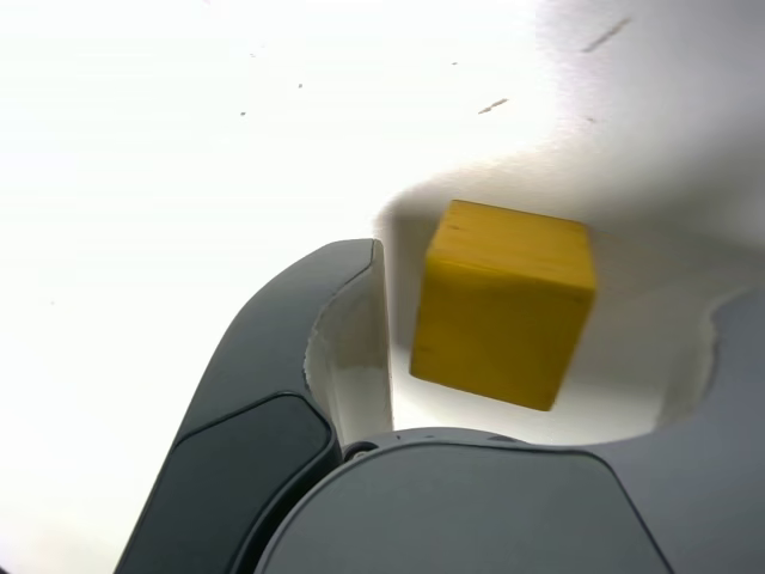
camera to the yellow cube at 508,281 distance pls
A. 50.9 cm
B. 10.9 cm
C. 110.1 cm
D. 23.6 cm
B
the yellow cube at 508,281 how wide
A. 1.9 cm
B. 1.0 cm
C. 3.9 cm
C
